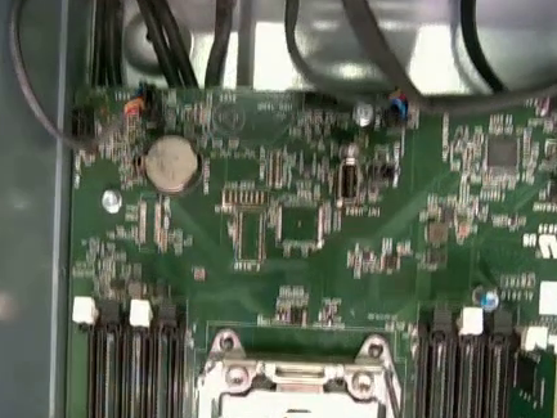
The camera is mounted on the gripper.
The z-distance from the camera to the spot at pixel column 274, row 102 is 19.6 centimeters.
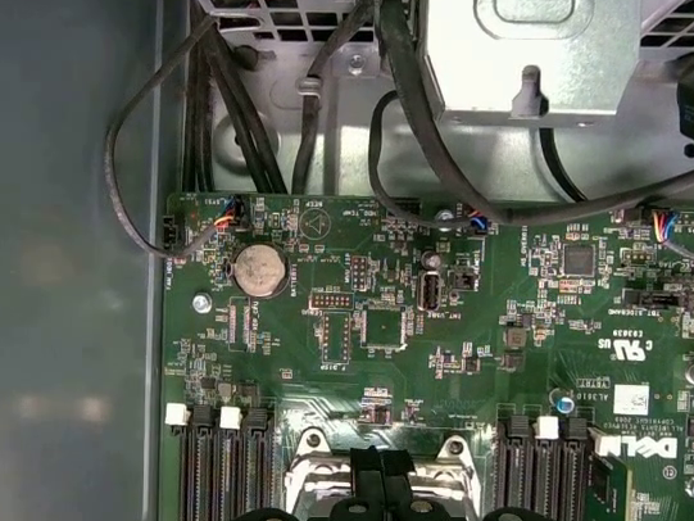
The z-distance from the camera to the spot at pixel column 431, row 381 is 19.7 centimeters.
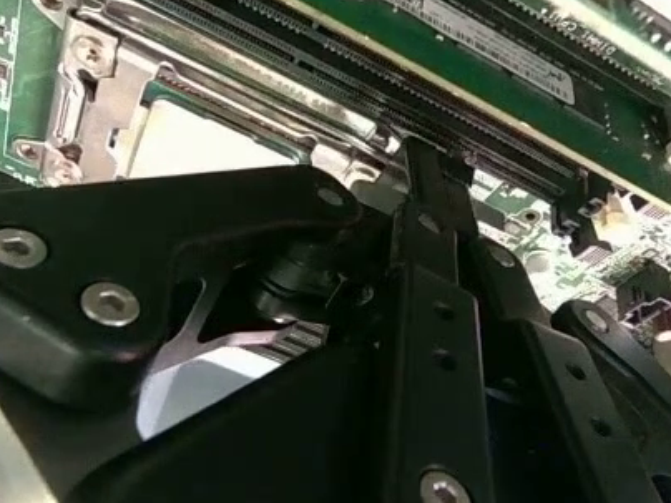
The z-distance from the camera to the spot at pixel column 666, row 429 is 9.8 centimeters.
